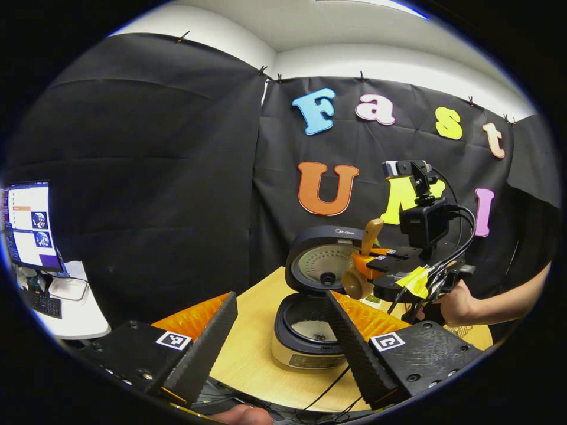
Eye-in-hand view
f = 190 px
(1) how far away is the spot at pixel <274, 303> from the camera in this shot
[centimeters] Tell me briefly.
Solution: Depth: 59.5 centimeters.
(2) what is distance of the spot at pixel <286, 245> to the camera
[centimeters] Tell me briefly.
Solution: Close to 101.3 centimeters.
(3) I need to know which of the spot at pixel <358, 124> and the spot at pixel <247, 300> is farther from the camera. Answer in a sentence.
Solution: I'd go with the spot at pixel <358, 124>.
